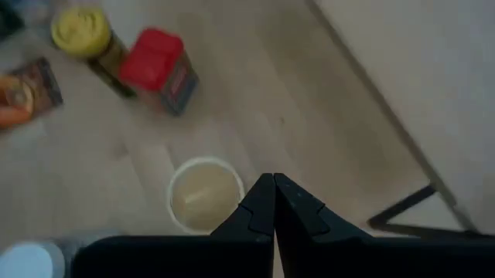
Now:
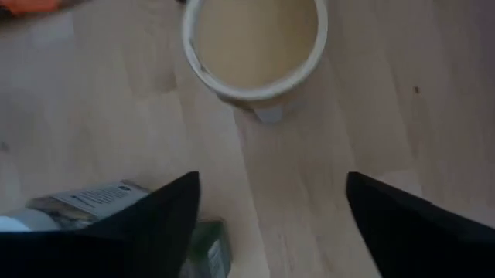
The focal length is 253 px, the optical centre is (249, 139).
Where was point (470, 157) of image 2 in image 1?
[324, 152]
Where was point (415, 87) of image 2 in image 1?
[281, 118]
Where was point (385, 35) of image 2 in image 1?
[255, 93]
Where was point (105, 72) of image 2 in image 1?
[73, 155]
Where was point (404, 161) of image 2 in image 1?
[287, 165]
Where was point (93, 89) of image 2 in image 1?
[64, 169]
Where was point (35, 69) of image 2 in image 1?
[14, 165]
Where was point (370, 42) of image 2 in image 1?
[247, 99]
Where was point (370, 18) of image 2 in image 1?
[244, 85]
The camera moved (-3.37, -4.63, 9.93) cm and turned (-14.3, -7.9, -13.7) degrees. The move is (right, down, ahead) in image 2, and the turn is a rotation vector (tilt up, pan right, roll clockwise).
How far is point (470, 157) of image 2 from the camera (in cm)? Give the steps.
Match in image 1: (324, 152)
Lens distortion: small
Without the rotation = (324, 152) rotated by (14.3, 7.9, 13.7) degrees = (367, 111)
Disparity in x = 367 - 470 = -103 px
Pixels from centre = 367 - 249 = 118 px
Depth = (focal length * move right - pixels from centre * move ahead) / disparity = (253 * (-3.37) - 118 * 9.93) / (-103) = (-852.61 - 1171.74) / (-103) = -2024.35 / (-103) = 19.7 cm
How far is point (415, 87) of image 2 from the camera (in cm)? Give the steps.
Match in image 1: (281, 118)
Lens distortion: small
Without the rotation = (281, 118) rotated by (14.3, 7.9, 13.7) degrees = (332, 64)
Disparity in x = 332 - 415 = -83 px
Pixels from centre = 332 - 249 = 83 px
Depth = (focal length * move right - pixels from centre * move ahead) / disparity = (253 * (-3.37) - 83 * 9.93) / (-83) = (-852.61 - 824.19) / (-83) = -1676.8 / (-83) = 20.2 cm
